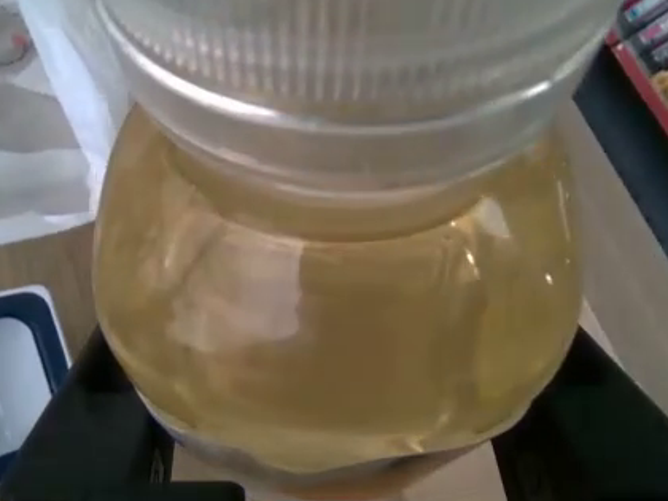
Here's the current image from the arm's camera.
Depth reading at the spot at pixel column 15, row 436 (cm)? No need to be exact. 23
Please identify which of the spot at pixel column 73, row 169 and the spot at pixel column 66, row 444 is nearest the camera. spot at pixel column 66, row 444
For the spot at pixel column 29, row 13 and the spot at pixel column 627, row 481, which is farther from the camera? spot at pixel column 29, row 13
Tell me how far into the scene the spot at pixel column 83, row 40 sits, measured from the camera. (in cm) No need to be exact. 32
